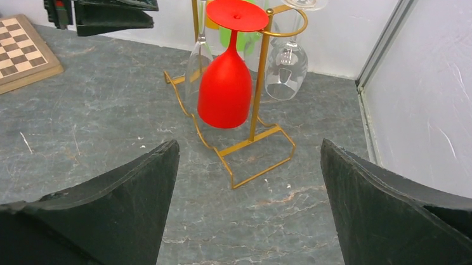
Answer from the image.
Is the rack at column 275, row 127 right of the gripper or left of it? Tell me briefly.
Right, no doubt.
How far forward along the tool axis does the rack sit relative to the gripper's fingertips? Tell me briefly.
0.272 meters.
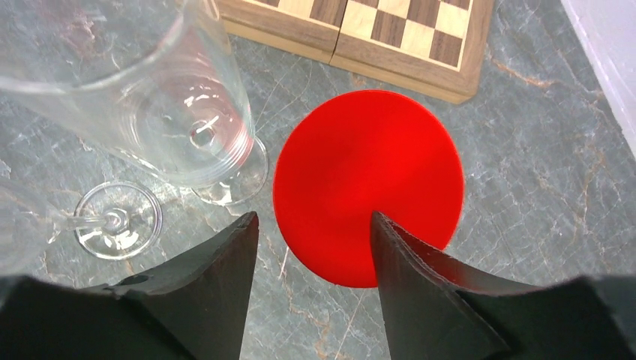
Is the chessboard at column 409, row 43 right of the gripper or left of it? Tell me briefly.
Right, no doubt.
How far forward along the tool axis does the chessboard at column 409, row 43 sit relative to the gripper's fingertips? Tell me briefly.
0.211 meters.
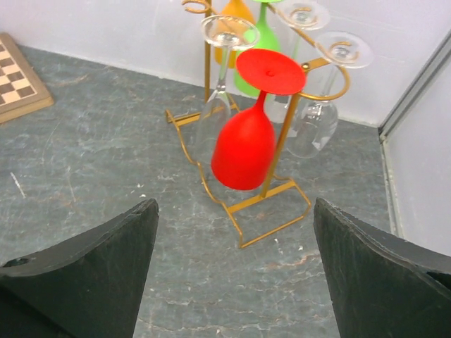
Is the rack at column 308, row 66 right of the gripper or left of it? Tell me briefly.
Right, no doubt.
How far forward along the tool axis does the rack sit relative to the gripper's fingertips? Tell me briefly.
0.218 meters.
